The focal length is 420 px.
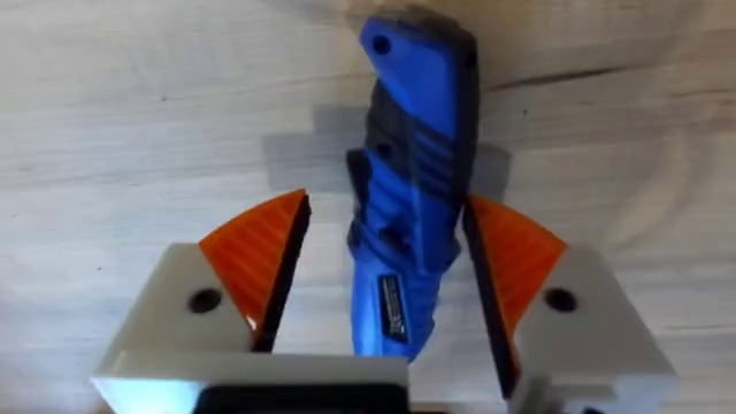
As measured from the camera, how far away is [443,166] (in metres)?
0.186

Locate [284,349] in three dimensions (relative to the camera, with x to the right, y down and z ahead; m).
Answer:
(-0.066, 0.110, 0.313)

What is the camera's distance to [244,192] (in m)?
0.230

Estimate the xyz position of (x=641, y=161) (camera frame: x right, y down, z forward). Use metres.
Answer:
(0.128, -0.019, 0.200)

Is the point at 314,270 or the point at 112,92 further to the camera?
the point at 314,270

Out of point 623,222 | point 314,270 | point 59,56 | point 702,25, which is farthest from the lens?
point 314,270

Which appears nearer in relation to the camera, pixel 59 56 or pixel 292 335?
pixel 59 56

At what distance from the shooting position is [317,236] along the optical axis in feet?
0.800

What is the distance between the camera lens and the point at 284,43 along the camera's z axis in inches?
7.19

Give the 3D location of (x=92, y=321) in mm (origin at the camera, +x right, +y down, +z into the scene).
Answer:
(-208, 90, 312)

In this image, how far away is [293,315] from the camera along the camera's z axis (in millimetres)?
289

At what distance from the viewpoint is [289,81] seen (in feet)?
0.629

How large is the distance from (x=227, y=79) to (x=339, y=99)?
5.3 cm

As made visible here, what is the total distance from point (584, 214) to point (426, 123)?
0.111 m

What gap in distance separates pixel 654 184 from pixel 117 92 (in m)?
0.265

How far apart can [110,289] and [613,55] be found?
0.325 meters

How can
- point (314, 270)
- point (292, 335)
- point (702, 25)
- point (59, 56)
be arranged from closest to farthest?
1. point (702, 25)
2. point (59, 56)
3. point (314, 270)
4. point (292, 335)

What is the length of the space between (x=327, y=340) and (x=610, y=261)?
0.191m

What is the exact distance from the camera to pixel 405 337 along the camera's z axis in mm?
214

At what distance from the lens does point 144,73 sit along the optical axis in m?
0.195

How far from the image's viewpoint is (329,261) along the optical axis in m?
0.255

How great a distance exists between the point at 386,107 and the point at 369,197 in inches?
1.70
